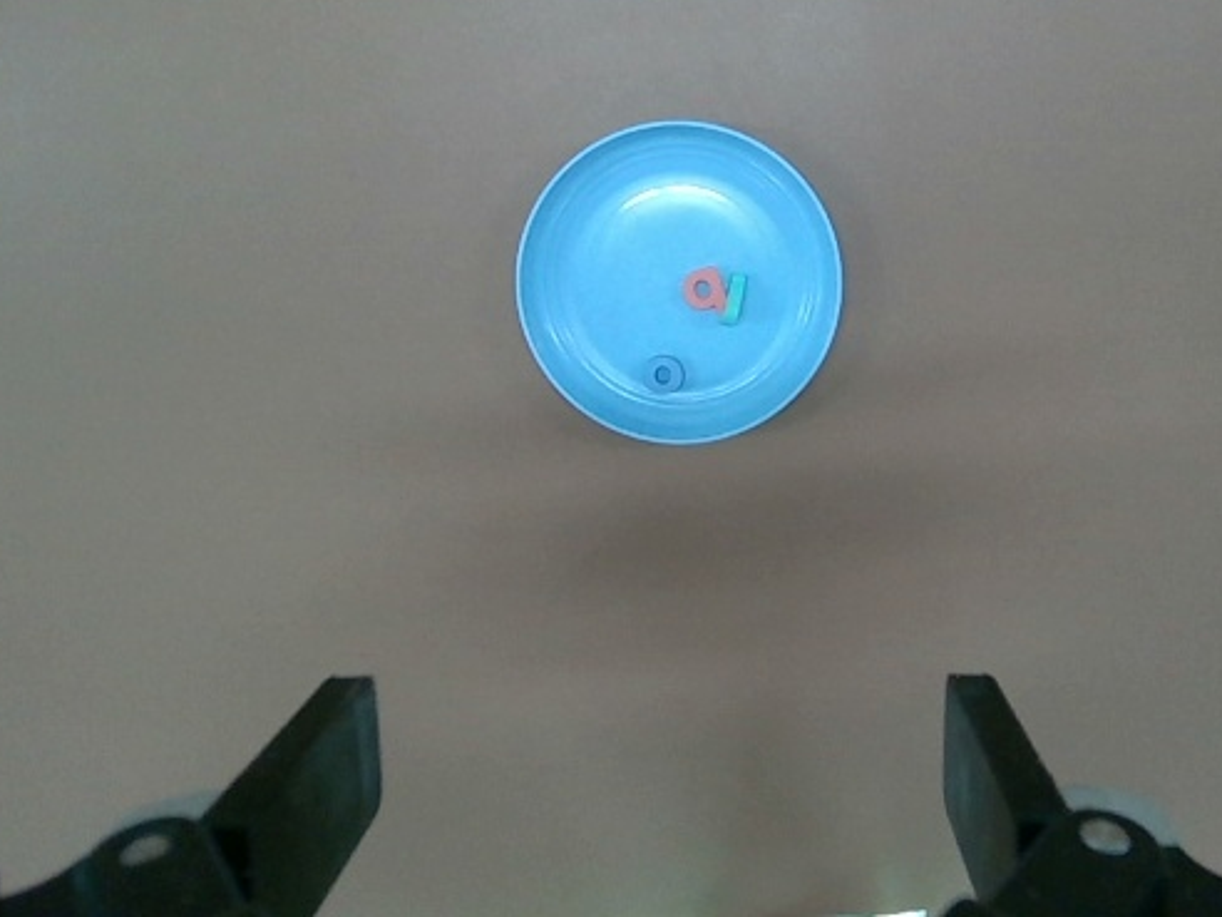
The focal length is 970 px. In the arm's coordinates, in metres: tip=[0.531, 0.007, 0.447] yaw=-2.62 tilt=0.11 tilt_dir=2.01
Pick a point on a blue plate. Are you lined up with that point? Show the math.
Blue plate: pixel (681, 282)
Spot straight below the gripper: (715, 290)
Error right in the image ≈ -0.021 m
Error up in the image ≈ 0.005 m
Image right, in the arm's axes = (cos(yaw), sin(yaw)) = (cos(-2.62), sin(-2.62)) = (-0.867, -0.498)
Image up, in the arm's axes = (-sin(yaw), cos(yaw)) = (0.498, -0.867)
Move = error right × image right + error up × image up = -0.021 × (-0.867, -0.498) + 0.005 × (0.498, -0.867) = (0.021, 0.006) m
Goal = tip + move = (0.531, 0.007) + (0.021, 0.006) = (0.552, 0.013) m
Distance to move = √(0.021² + 0.006²) = 0.022 m
Lined up (within 0.02 m)? 0.022 ≥ 0.02, so no
